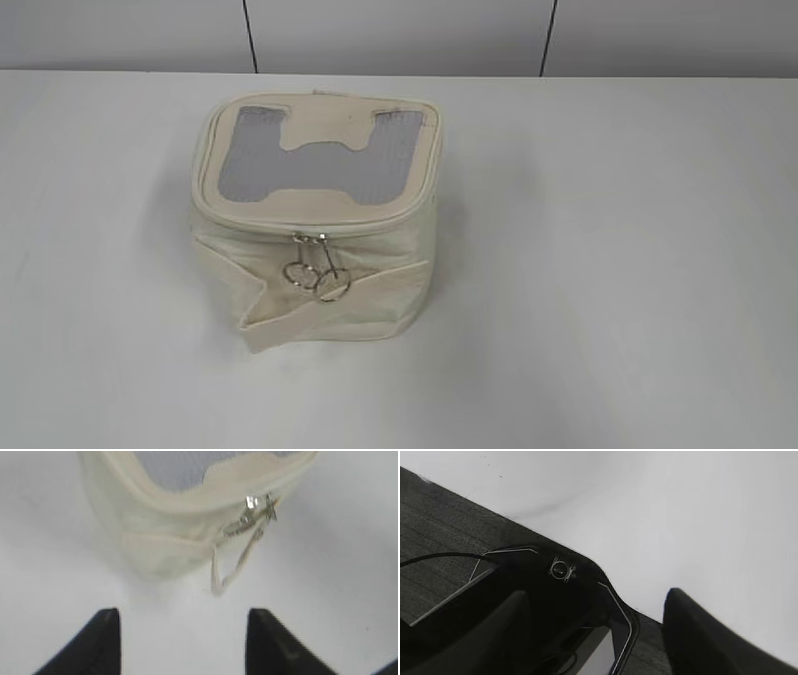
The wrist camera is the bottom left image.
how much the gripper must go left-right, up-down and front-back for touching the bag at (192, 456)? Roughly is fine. 10 mm right, 2 mm up, 231 mm forward
